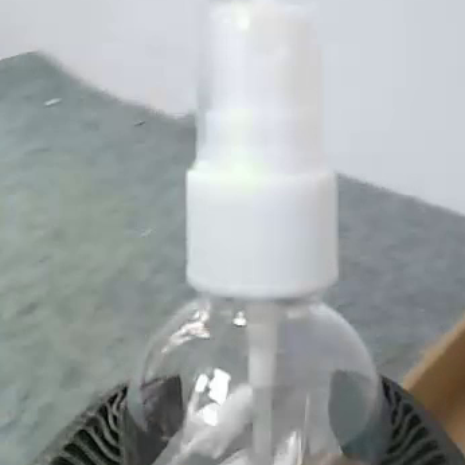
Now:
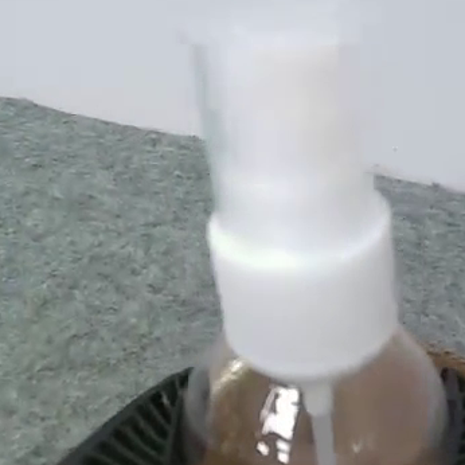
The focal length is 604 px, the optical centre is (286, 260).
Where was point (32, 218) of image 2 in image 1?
hidden
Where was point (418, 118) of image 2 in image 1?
out of view
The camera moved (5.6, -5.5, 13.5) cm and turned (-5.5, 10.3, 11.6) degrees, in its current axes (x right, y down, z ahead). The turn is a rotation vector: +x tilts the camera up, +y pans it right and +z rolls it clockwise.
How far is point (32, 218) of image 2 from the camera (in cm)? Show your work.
In image 1: hidden, so can't triangulate
Depth ≈ 36.3 cm
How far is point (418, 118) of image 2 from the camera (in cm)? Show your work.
In image 1: out of view, so can't triangulate
Depth ≈ 35.1 cm
